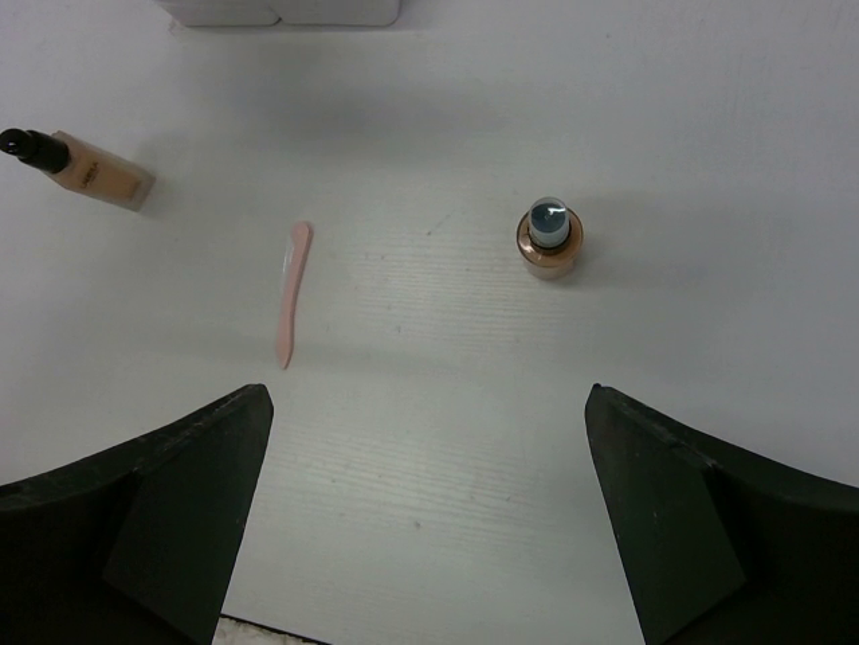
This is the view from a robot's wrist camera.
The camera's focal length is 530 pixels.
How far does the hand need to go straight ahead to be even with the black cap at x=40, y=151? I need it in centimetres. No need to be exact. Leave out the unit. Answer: 22
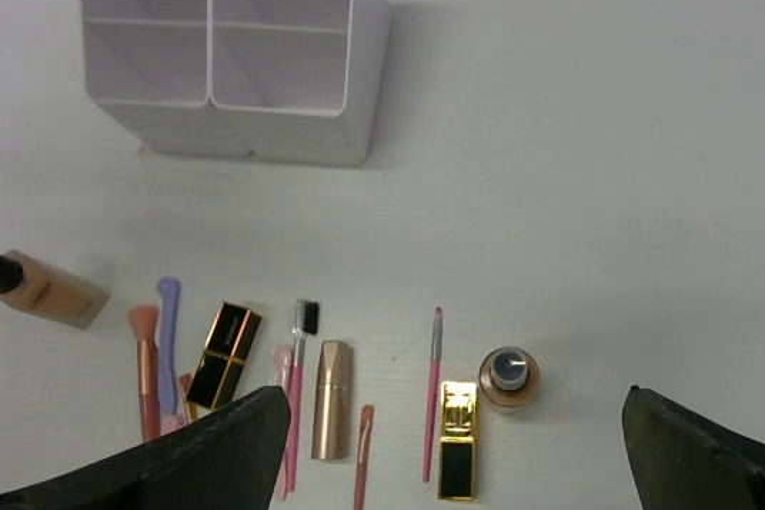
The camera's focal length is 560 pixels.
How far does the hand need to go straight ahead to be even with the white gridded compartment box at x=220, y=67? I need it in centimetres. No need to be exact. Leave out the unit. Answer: 29
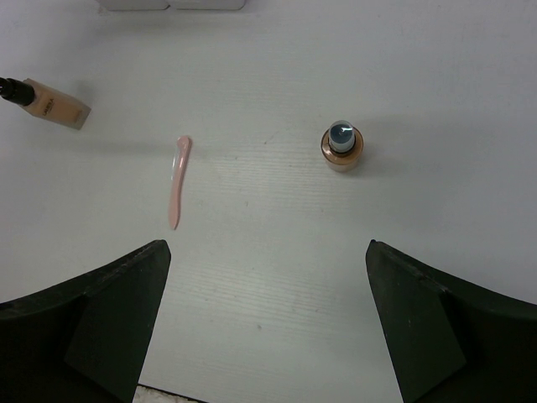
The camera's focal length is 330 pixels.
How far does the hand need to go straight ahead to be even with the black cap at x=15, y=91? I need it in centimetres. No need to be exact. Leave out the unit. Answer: 21
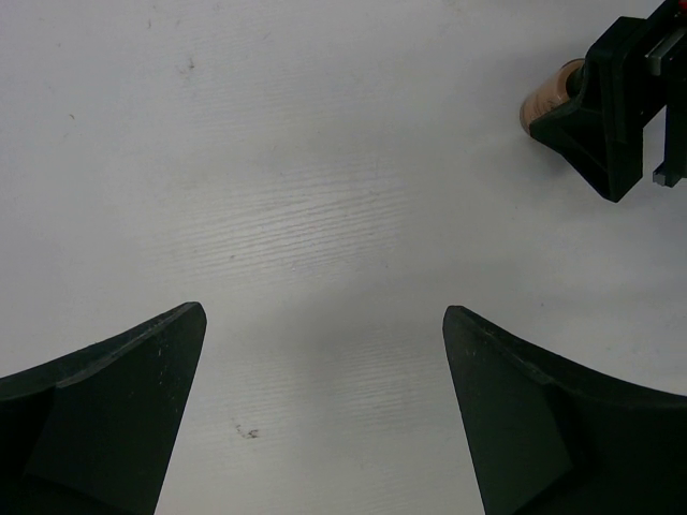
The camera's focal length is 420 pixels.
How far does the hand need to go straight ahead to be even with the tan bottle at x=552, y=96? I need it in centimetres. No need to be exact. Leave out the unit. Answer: 17
